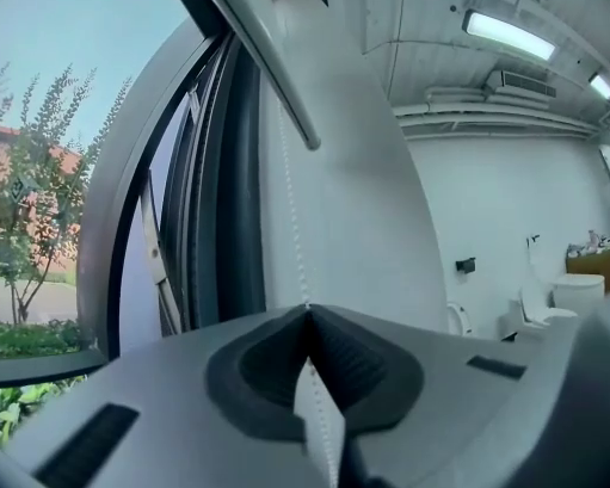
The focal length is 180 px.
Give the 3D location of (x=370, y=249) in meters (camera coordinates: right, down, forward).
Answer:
(0.081, 0.008, 0.215)

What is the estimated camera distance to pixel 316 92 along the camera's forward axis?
0.26 m

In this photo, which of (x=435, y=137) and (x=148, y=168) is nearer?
(x=148, y=168)

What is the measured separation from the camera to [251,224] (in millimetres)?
225

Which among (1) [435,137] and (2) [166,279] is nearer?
(2) [166,279]

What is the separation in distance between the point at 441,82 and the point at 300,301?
2.44 m

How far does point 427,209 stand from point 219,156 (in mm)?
288

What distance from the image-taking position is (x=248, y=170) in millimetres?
232

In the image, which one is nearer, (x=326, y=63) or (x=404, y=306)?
(x=404, y=306)

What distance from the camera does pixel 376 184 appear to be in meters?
0.22

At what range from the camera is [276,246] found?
9.63 inches

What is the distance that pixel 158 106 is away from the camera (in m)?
0.22

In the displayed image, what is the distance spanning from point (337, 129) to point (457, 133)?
2482 mm

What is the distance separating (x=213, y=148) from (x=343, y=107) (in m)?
0.22

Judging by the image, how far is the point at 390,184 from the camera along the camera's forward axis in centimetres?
21.5

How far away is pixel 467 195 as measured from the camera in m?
1.54

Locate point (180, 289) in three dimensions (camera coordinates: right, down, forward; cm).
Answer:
(-13.5, 5.3, 17.5)

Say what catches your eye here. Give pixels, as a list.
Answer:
- bead chain [293,209]
